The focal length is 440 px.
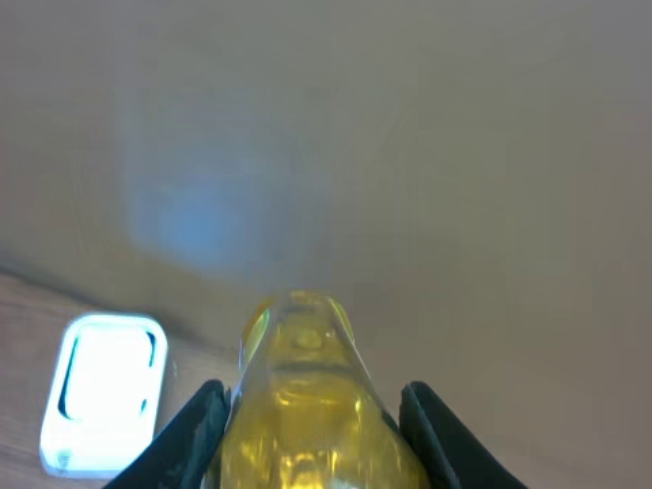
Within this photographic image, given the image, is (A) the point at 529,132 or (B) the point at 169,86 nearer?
(A) the point at 529,132

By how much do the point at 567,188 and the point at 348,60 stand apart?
0.513 ft

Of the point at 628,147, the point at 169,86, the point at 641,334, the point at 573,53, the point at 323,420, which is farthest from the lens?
the point at 641,334

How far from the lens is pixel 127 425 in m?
0.380

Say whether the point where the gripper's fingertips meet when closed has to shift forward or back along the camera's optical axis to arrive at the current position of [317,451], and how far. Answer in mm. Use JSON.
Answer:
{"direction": "back", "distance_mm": 20}

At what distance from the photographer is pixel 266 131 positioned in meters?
0.304

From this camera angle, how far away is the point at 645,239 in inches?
11.14

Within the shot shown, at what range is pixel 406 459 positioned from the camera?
3.01 inches

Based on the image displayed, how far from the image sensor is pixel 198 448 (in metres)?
0.074

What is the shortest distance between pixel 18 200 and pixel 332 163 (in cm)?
34.3

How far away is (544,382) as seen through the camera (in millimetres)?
415

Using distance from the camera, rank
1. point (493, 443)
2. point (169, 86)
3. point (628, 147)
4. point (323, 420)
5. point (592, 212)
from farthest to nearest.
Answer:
point (493, 443) → point (169, 86) → point (592, 212) → point (628, 147) → point (323, 420)

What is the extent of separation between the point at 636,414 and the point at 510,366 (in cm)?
12.8

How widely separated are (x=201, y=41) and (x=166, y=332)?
0.354 m

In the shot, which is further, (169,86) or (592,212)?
(169,86)

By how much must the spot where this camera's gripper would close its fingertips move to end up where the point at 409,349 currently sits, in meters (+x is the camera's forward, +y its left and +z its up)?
(0.342, -0.083, -0.070)

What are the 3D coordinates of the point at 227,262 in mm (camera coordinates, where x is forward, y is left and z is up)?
(419, 93, -17)

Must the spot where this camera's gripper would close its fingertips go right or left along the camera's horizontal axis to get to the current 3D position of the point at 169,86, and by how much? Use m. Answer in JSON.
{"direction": "left", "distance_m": 0.108}

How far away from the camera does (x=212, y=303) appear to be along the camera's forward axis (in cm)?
47.3

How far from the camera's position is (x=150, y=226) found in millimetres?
411

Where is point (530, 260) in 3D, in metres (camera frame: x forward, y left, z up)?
(0.321, -0.150, -0.011)

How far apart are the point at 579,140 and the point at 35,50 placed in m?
0.365

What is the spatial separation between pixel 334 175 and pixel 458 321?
0.177 m

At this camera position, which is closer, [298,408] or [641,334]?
[298,408]

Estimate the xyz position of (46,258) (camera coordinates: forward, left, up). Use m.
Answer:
(0.503, 0.320, -0.016)

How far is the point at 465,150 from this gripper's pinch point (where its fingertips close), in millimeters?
220

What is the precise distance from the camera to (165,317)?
51.7cm
